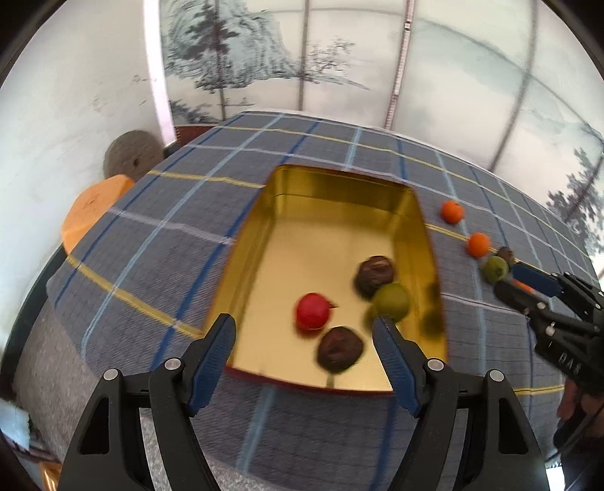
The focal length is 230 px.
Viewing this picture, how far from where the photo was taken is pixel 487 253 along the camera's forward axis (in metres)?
0.24

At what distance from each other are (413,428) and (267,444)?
11.8 cm

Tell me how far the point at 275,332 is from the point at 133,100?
1.71 m

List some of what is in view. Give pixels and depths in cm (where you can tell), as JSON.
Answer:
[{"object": "orange stool", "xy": [94, 210]}, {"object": "gold tin tray", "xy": [340, 189], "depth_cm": 28.4}, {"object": "painted screen", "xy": [302, 57], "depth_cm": 80.2}, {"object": "grey stone disc", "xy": [132, 151], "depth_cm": 106.6}, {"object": "red fruit", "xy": [312, 311], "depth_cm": 17.8}, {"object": "green fruit", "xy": [392, 301], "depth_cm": 18.0}]

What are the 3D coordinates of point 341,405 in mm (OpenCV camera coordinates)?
(31, 119, 154)

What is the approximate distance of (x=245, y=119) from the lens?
50.8 cm

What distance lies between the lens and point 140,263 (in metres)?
0.23

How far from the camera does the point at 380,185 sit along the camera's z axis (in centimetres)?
26.6

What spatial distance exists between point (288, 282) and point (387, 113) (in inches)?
33.95

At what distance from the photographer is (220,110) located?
1.14m

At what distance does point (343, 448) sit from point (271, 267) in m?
0.18

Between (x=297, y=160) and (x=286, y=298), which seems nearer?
(x=286, y=298)

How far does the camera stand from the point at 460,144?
2.274ft

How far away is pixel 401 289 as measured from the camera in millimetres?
185

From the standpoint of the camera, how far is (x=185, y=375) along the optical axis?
0.07 meters

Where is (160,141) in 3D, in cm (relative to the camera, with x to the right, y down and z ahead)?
(-105.9, -84.7, 133.5)

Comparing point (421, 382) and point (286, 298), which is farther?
point (286, 298)

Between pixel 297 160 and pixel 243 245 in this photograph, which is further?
pixel 297 160
